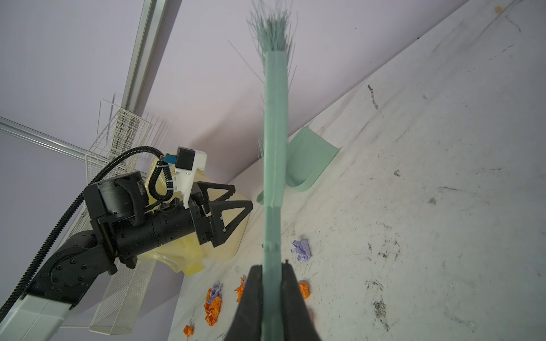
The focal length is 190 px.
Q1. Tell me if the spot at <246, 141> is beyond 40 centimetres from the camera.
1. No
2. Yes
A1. 2

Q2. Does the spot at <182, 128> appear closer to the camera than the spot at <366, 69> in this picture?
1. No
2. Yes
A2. 1

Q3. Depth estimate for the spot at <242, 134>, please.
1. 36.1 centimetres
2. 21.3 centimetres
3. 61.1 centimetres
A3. 3

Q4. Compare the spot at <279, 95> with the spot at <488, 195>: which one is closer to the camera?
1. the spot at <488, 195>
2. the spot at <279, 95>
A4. 2

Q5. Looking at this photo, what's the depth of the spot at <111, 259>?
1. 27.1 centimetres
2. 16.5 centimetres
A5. 1

